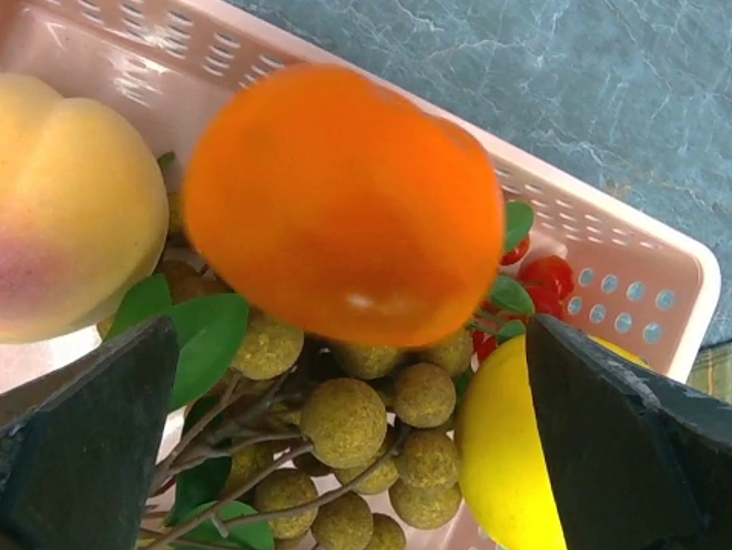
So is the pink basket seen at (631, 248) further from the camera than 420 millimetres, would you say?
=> no
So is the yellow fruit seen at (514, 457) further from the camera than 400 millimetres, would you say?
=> no
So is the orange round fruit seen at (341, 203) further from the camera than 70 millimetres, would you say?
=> yes
